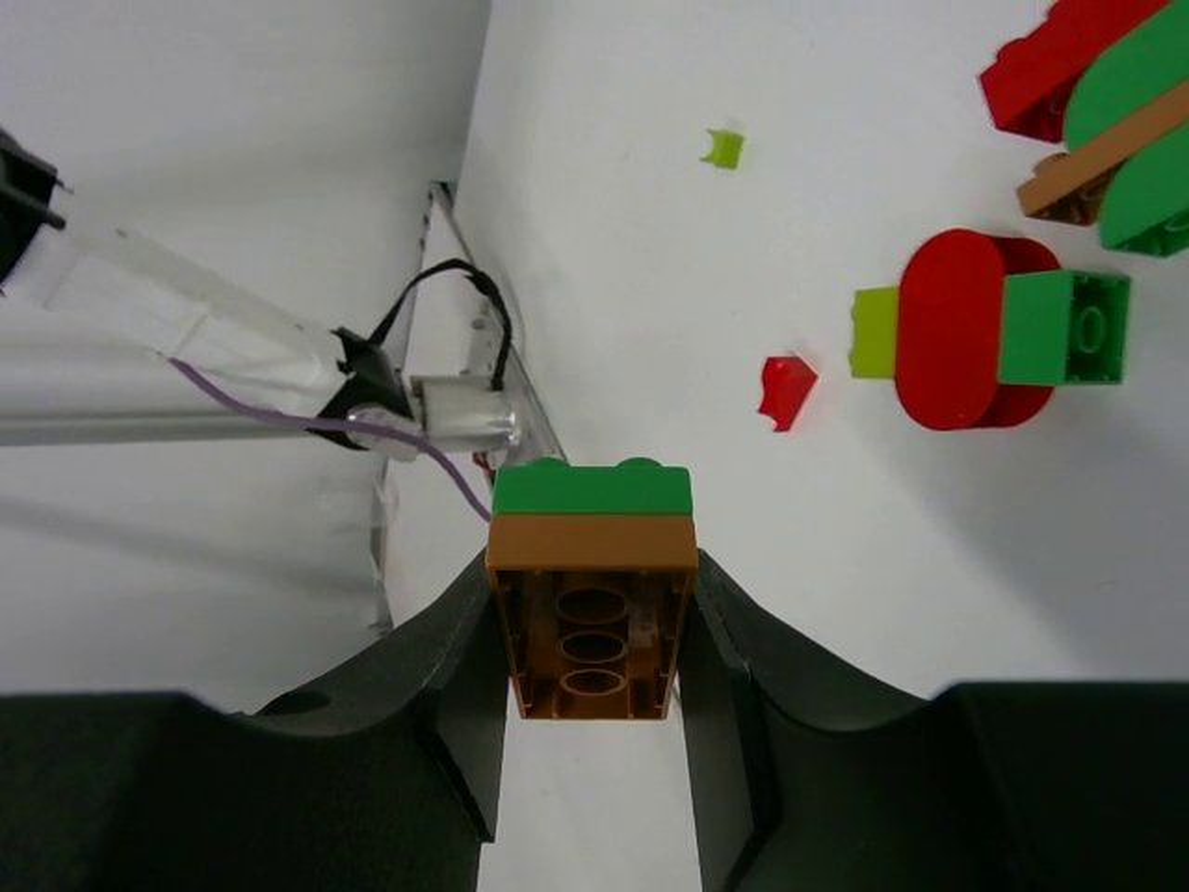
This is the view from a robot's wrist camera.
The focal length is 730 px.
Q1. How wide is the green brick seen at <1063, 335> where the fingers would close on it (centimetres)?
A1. 3.6

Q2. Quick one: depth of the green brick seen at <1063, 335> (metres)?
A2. 0.199

